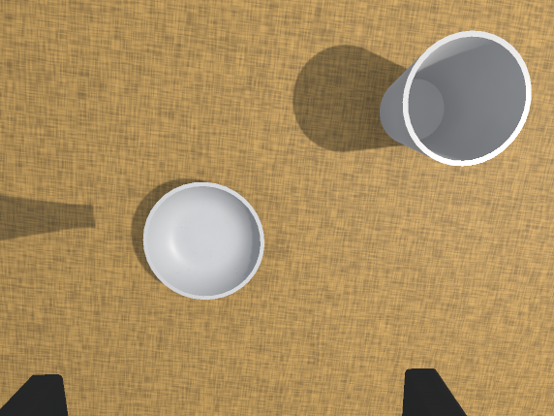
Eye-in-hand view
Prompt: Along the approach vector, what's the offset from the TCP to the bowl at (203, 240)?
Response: about 23.5 cm

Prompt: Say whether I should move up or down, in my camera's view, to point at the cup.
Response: up

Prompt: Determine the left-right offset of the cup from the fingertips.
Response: 14.3 cm to the right

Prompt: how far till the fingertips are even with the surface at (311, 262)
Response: about 24.0 cm

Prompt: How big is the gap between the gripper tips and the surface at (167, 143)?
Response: about 25.6 cm

